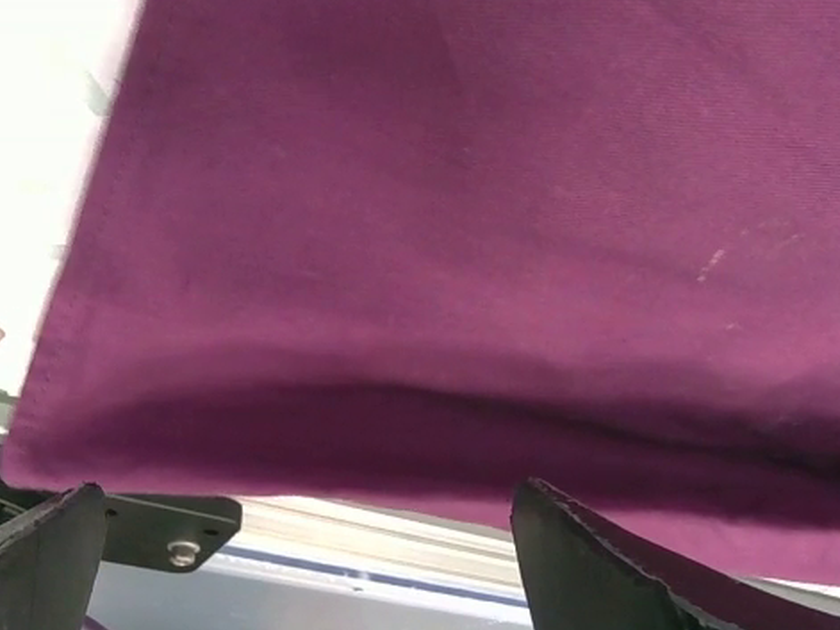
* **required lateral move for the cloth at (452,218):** right
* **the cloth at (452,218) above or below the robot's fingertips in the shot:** above
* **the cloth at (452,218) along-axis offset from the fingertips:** 0.047 m
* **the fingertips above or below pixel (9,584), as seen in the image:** above
